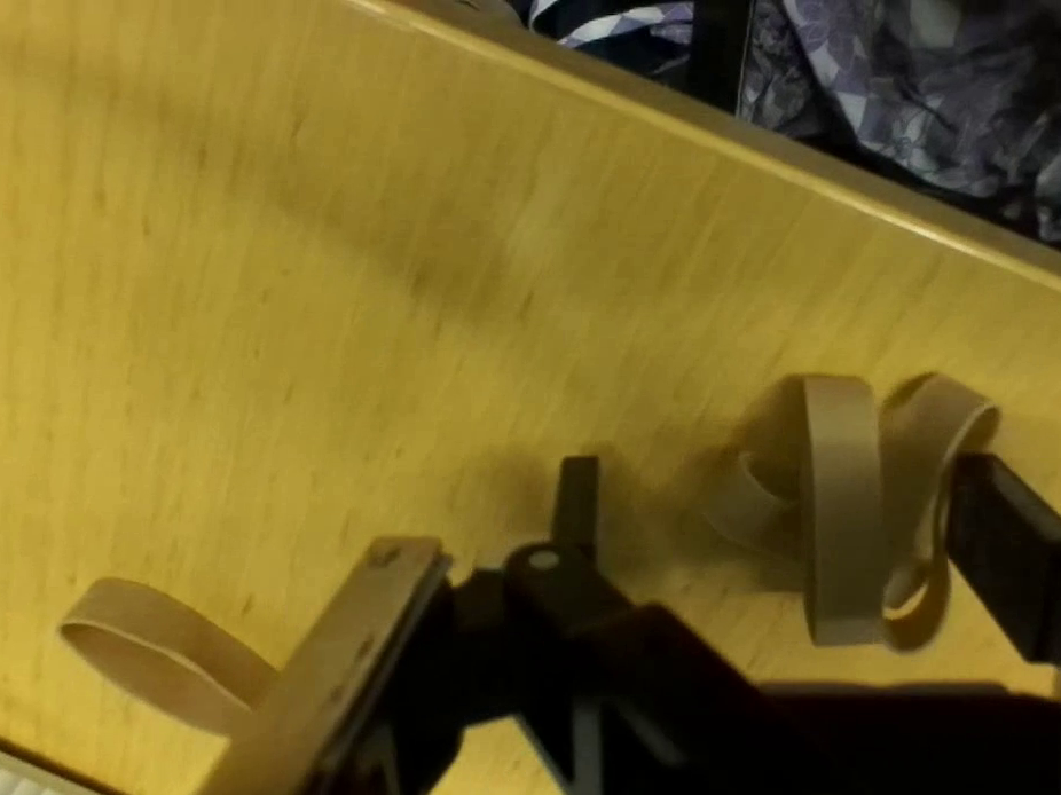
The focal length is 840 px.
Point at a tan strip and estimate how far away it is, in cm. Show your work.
Pixel: (164, 654)
Edges: (136, 697), (194, 611)
Span in pixels = √((194 - 136)² + (697 - 611)²) = 104 px
True span ≈ 2.6 cm
Depth = focal length · true span / span in pixels = 840 · 2.6 / 104 = 21.0 cm
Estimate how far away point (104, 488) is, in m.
0.187
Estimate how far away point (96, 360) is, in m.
0.170
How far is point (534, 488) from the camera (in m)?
0.182
